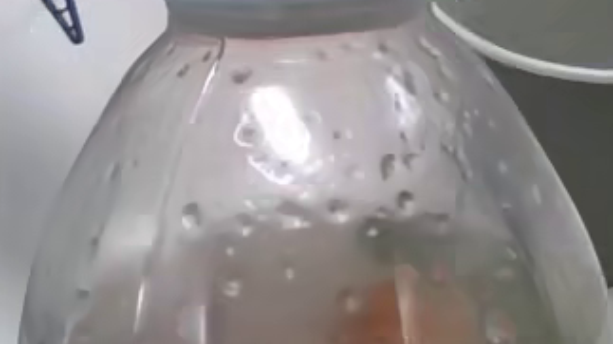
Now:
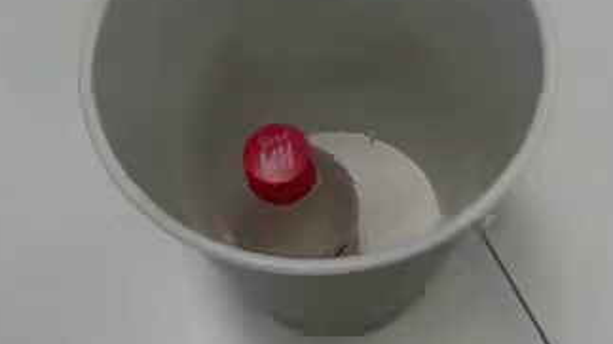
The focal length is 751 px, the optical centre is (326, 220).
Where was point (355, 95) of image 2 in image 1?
[591, 55]
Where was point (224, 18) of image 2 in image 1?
out of view
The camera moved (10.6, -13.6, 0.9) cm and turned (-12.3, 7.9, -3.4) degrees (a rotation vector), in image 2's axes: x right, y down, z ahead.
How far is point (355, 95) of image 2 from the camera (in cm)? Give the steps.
Match in image 1: (591, 55)
Lens distortion: small
Without the rotation = (591, 55) rotated by (12.3, -7.9, 3.4) degrees = (508, -101)
Shift in y = -101 - 95 = -196 px
Pixels from centre = -101 - 220 = -321 px
Depth = (focal length · move down - pixels from centre · move ahead) / shift = (751 · (-13.6) - (-321) · 0.9) / (-196) = (-10213.6 - (-288.9)) / (-196) = -9924.7 / (-196) = 50.6 cm
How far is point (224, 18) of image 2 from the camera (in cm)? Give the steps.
Match in image 1: out of view, so can't triangulate
Depth ≈ 41.1 cm
